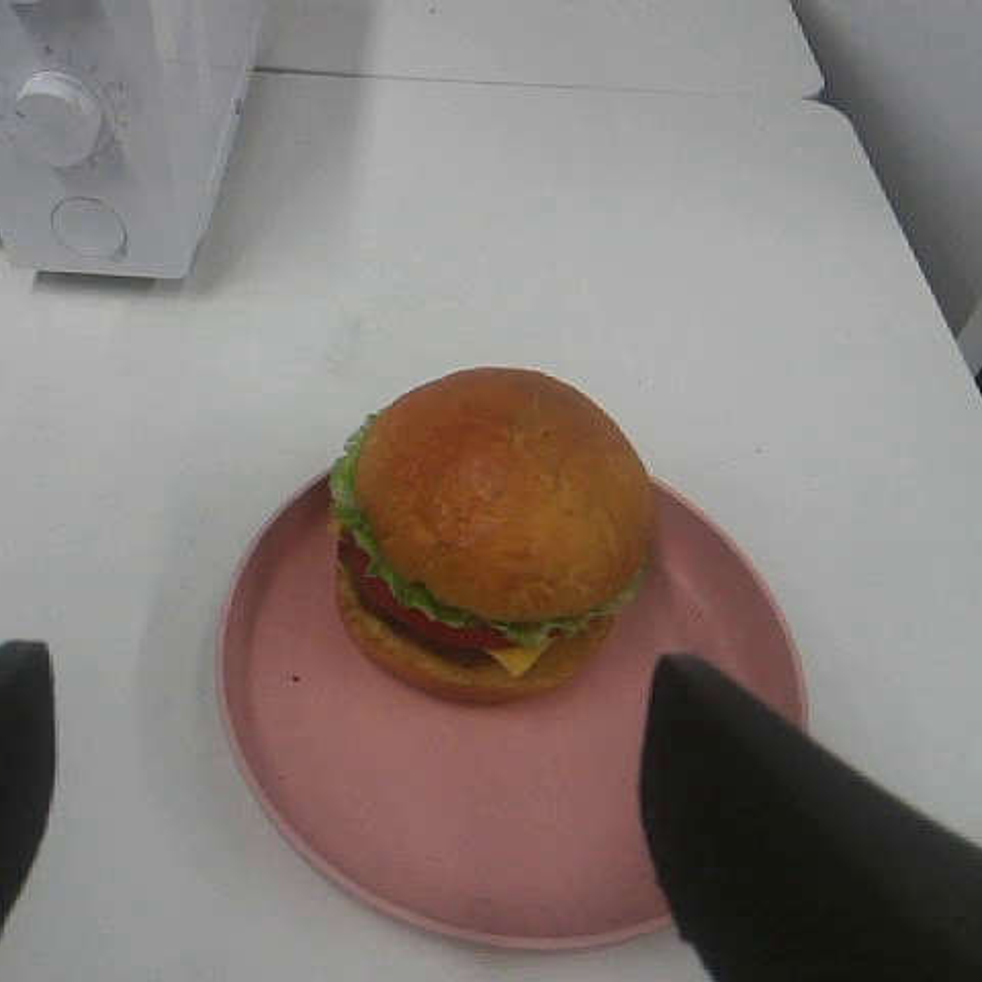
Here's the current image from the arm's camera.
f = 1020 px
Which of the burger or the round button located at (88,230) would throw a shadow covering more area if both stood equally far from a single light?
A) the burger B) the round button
A) the burger

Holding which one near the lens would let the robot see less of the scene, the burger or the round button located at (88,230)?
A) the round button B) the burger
B) the burger

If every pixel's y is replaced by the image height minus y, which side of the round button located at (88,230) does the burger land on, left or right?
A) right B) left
A) right

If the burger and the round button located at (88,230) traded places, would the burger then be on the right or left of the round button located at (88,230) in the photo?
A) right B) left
B) left

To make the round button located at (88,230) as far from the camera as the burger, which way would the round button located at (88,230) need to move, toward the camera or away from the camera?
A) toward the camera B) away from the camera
A) toward the camera

